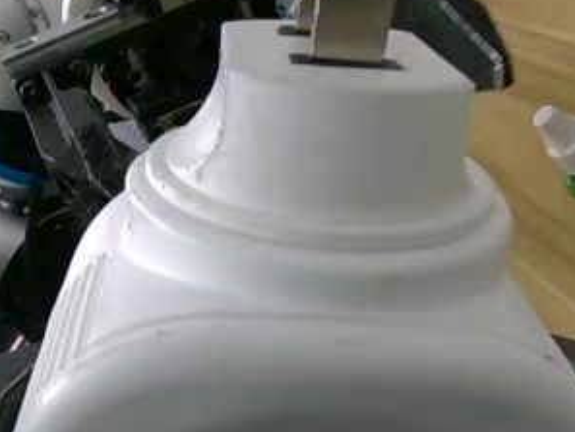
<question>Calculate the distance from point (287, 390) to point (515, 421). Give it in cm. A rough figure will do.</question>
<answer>2 centimetres</answer>
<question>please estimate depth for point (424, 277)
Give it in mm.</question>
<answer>64 millimetres</answer>
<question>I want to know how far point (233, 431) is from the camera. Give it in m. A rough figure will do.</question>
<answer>0.06 metres</answer>
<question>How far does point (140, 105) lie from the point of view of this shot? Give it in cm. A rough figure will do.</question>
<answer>22 centimetres</answer>
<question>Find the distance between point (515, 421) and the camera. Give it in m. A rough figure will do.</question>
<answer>0.06 metres</answer>
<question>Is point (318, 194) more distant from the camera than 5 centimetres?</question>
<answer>yep</answer>
